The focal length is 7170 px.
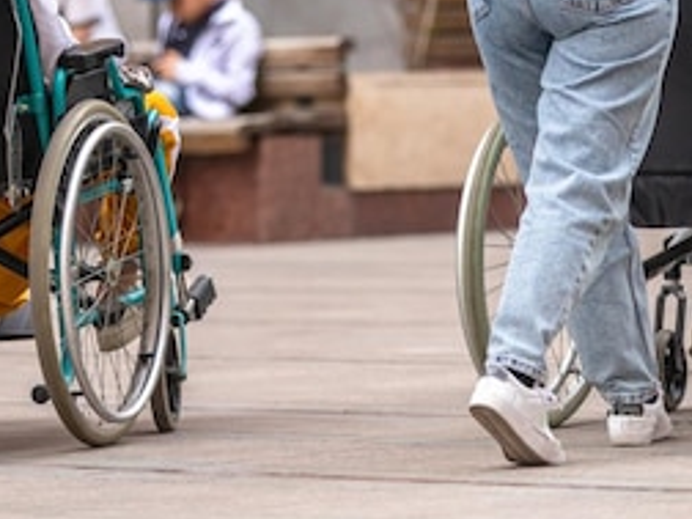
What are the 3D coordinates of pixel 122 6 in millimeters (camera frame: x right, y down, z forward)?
(-1150, -1298, 36860)

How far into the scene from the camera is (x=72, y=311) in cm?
1417

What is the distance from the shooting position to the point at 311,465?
45.4ft

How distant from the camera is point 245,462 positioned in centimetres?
1399

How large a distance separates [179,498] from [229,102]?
1632 cm

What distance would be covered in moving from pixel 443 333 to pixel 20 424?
13.7 feet

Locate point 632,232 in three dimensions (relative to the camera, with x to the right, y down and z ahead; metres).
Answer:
(0.58, -0.06, 14.44)

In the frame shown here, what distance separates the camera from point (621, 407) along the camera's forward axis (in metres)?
14.2

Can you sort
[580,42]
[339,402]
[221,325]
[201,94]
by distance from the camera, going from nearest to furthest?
[580,42]
[339,402]
[221,325]
[201,94]

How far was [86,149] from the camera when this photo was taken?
14221 millimetres

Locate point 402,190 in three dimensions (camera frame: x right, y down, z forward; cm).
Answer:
(24, -29, 3043)

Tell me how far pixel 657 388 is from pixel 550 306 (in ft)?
3.13

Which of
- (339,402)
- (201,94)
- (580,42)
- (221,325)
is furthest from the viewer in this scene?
(201,94)

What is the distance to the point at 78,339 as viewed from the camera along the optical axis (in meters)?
14.2

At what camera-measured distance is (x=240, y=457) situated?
14.2 meters

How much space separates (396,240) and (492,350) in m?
16.4

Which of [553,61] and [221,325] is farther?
[221,325]

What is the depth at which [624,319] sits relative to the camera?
14095 mm

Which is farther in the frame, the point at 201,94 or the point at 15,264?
the point at 201,94

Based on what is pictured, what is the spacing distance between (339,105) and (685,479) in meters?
16.9

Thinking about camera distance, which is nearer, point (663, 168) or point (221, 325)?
point (663, 168)

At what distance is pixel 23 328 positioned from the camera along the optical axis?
51.4ft

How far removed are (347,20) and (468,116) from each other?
7.13 m
